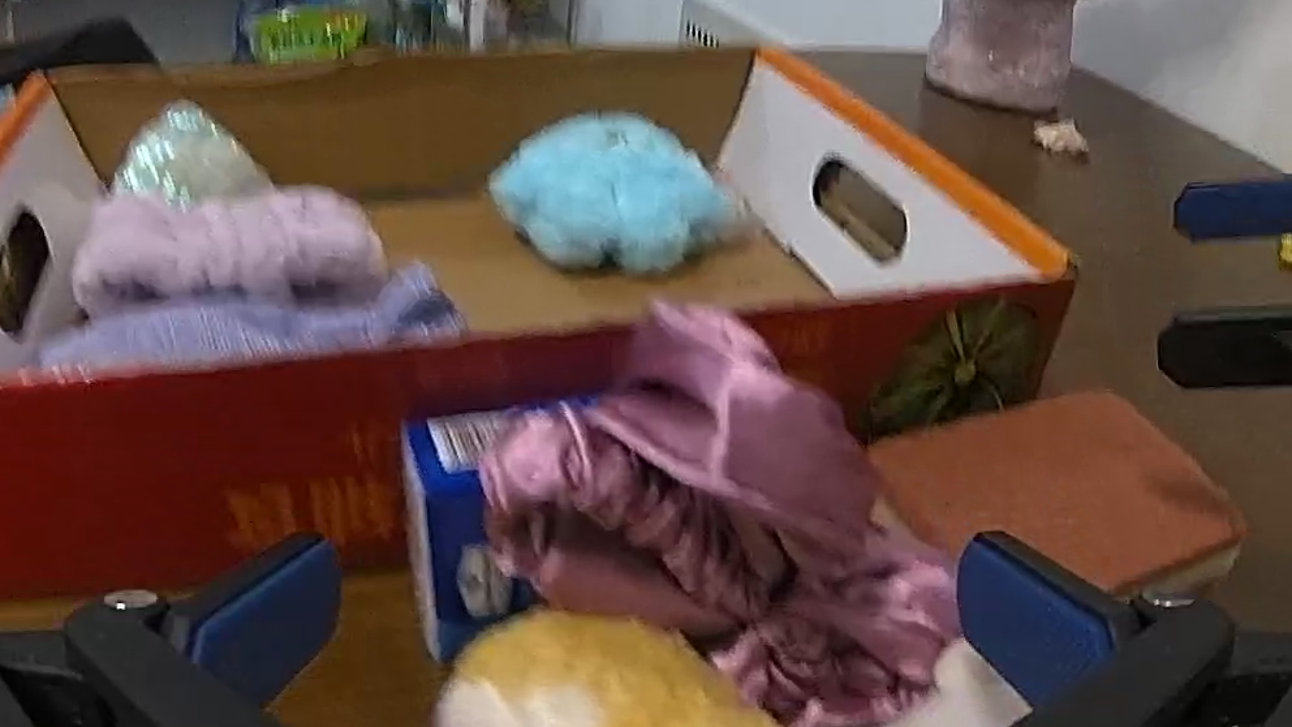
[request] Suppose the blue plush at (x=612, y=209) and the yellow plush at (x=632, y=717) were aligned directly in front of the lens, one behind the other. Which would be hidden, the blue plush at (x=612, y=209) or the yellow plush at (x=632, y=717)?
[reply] the blue plush
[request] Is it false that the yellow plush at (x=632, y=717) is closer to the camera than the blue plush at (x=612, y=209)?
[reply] no
